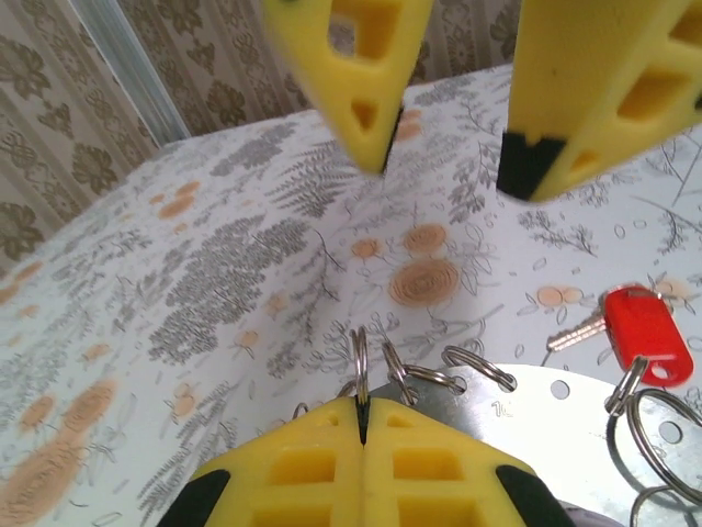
Q: Check whether the width of the red key is under 6 centimeters.
1) No
2) Yes
A: 2) Yes
Q: What distance is the red key from the camera at?
1) 17 centimeters
2) 11 centimeters
A: 1) 17 centimeters
